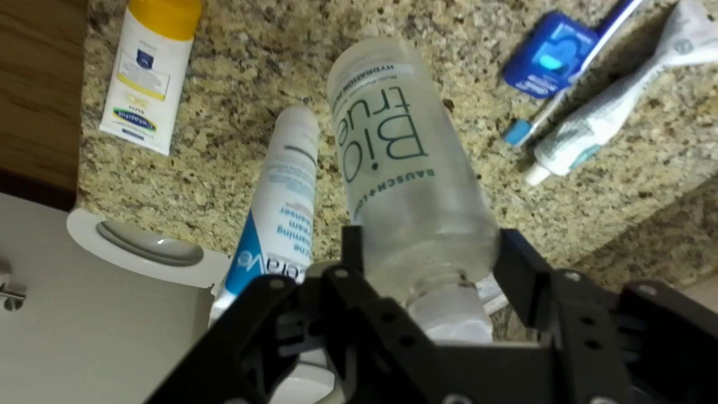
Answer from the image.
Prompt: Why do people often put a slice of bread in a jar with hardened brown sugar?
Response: Moisture from the bread softens the sugar.

Prompt: Tell me how far into the scene the toothpaste tube @ <617, 100> sits, measured from the camera. Answer in cm. Roughly is fine. Digits only.
Response: 32

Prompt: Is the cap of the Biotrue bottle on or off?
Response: The cap is on the bottle.

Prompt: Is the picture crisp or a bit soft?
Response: A bit soft

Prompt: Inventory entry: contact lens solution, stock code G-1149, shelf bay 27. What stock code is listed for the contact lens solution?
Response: The stock code is G-1149.

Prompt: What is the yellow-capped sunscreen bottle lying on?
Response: A speckled stone countertop

